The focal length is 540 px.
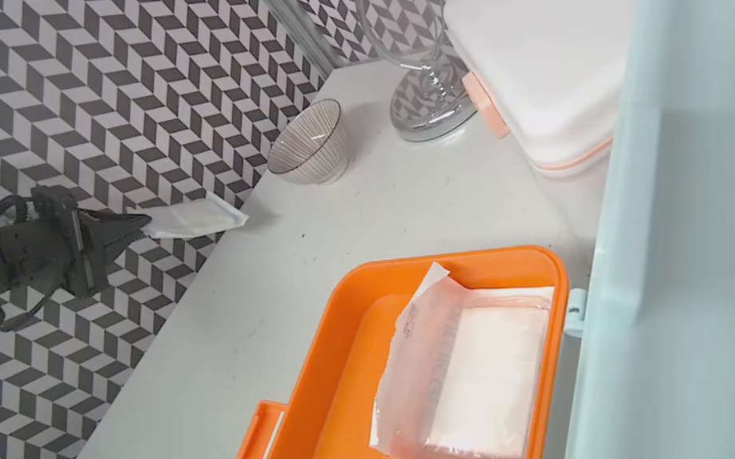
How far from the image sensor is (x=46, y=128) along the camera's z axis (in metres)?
0.679

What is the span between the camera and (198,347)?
24.87 inches

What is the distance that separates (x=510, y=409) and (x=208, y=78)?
2.285 ft

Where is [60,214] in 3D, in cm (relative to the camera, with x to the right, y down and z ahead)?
(-29.4, -1.1, 55.5)

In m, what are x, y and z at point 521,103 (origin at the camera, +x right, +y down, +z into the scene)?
(0.086, -0.063, 0.290)

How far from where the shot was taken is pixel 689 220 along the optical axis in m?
0.081

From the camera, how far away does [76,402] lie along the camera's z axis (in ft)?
2.327

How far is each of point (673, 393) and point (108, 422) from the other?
2.312 feet

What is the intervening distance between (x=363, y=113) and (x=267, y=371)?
0.358 metres

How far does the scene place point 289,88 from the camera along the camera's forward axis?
35.48 inches

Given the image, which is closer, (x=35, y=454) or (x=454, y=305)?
(x=454, y=305)

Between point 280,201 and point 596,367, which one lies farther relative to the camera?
point 280,201

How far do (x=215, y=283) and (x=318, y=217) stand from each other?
0.162 meters

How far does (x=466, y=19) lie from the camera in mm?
377

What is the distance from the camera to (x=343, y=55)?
901mm

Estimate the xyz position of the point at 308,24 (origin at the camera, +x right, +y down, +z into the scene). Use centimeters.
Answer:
(-8.5, -29.9, 87.9)

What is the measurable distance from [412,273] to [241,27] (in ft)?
2.108

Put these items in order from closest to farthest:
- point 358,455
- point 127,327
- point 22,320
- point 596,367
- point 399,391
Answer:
point 596,367 < point 399,391 < point 358,455 < point 22,320 < point 127,327

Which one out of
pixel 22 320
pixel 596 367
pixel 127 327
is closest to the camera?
pixel 596 367

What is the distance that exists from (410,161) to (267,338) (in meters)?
0.240

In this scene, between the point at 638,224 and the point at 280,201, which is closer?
the point at 638,224

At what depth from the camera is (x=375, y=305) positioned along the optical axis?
35.0 cm

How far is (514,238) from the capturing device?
0.447m
